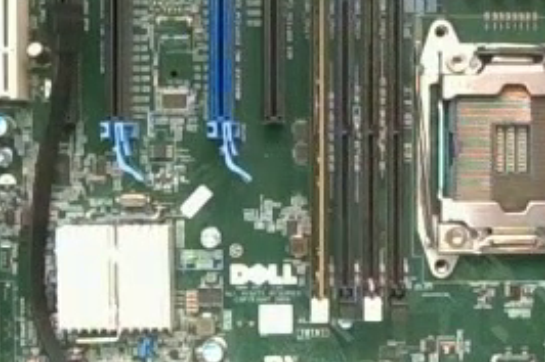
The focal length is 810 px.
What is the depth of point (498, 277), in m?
0.331
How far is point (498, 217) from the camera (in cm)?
32.5
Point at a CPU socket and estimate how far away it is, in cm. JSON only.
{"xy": [513, 142], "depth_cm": 32.8}
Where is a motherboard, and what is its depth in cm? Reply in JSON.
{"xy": [375, 148], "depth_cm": 32.5}
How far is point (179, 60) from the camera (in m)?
0.325
